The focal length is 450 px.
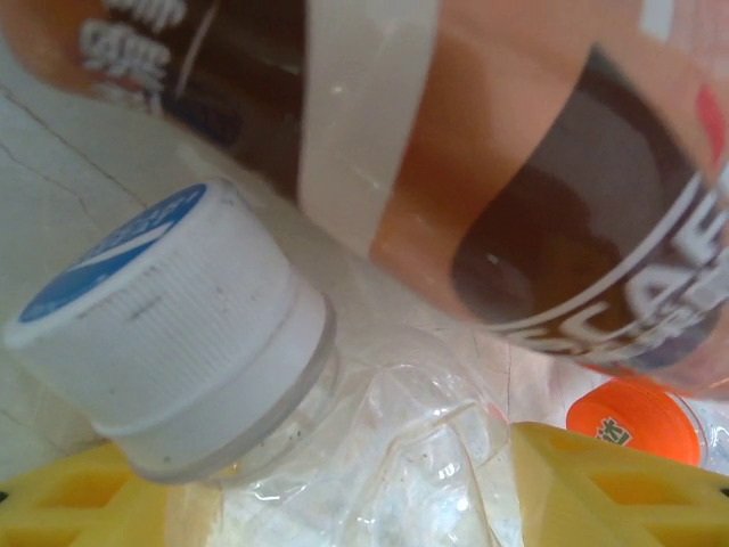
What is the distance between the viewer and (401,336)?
0.10m

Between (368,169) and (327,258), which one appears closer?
(368,169)

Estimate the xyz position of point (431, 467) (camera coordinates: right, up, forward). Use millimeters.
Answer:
(19, -50, 115)

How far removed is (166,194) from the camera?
72mm

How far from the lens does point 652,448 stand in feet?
0.38

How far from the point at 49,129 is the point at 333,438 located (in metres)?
0.08

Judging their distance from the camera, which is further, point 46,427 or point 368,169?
point 46,427

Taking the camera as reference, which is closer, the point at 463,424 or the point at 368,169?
the point at 368,169

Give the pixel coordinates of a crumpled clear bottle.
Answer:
[343, 456]

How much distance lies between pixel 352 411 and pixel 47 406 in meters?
0.06

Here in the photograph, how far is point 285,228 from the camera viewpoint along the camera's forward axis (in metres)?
0.08

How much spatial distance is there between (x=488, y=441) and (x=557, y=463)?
0.191ft

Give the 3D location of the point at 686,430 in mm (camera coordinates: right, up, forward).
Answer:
(88, -41, 118)

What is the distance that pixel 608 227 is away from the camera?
0.05 metres

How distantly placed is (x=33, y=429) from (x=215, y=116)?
64 millimetres

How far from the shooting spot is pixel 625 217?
4.7cm

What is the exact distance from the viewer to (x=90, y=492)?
0.222 ft

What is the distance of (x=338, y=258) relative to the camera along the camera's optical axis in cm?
9.2
